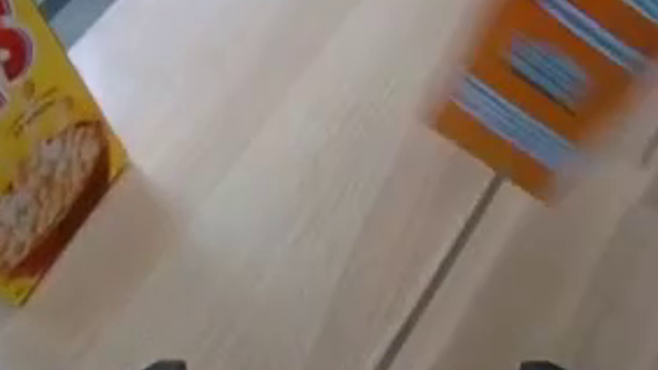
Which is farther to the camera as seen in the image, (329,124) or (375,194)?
(329,124)

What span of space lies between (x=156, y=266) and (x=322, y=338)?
0.067 m

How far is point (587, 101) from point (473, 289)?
23.7 centimetres

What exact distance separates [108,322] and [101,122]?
0.238ft

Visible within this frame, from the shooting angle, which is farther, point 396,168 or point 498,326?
point 498,326

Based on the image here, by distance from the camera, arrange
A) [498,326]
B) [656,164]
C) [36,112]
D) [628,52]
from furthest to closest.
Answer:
[656,164], [498,326], [36,112], [628,52]

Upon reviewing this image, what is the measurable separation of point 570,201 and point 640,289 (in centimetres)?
6.3

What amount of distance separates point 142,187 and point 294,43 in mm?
87

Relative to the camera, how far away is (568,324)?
0.383 metres

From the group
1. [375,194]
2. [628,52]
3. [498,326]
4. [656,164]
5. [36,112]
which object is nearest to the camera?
[628,52]

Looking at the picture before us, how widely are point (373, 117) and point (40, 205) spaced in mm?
124

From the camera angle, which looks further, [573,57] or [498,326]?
[498,326]

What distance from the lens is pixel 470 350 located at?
38.3 cm

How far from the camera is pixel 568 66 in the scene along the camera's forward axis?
6.87 inches

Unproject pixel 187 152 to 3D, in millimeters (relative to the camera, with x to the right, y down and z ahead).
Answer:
(-55, -12, 292)

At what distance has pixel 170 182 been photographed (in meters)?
0.284

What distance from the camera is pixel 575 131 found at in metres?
0.187

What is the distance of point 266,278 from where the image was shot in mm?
253

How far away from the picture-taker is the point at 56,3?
6.643 feet

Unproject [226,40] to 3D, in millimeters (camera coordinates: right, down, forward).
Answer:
(-44, -60, 324)

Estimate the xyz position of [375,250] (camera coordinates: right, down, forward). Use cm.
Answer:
(1.5, 2.2, 25.4)

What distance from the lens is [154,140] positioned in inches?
11.71

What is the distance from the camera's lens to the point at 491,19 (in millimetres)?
182
